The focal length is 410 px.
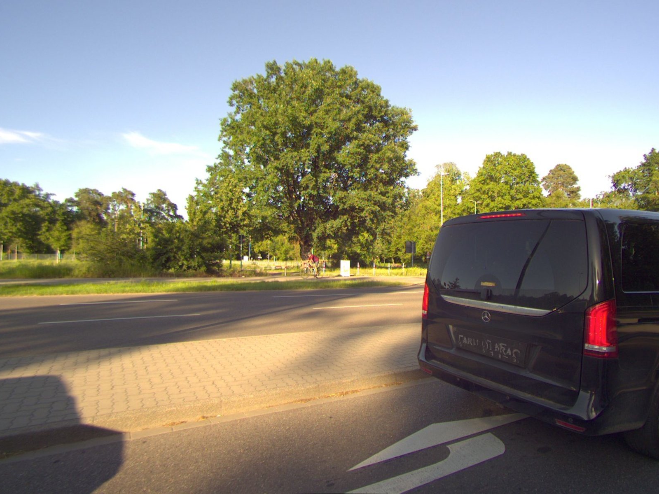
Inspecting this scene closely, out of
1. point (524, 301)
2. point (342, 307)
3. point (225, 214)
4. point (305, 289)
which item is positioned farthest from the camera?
point (225, 214)

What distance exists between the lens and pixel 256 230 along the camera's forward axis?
41.2 m

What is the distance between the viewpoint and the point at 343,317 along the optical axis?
29.3 ft

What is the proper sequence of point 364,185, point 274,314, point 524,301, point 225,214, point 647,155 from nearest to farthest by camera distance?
1. point 524,301
2. point 274,314
3. point 225,214
4. point 364,185
5. point 647,155

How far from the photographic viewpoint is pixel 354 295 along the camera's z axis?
44.2ft

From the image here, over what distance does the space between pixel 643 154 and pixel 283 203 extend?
242 feet

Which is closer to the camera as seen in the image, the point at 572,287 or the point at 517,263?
the point at 572,287

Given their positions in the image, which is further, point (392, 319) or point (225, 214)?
point (225, 214)

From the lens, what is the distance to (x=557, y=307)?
277 centimetres

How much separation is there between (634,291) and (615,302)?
30cm

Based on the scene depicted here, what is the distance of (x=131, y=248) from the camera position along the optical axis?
76.7ft

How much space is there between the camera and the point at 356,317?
28.9 feet

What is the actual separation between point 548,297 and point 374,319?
593cm

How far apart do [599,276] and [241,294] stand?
455 inches

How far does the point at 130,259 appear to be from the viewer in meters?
23.5

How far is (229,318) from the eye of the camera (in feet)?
27.8

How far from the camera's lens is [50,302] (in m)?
10.9

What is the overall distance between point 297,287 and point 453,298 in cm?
1473

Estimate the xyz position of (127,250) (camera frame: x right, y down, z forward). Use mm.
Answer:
(-11621, 173, 23727)

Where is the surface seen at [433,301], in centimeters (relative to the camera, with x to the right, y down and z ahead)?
(97, 49, 376)

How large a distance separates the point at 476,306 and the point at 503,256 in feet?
1.50

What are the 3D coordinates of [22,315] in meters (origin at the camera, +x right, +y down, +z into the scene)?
(-6.45, 1.38, 8.74)

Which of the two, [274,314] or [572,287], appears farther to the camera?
[274,314]
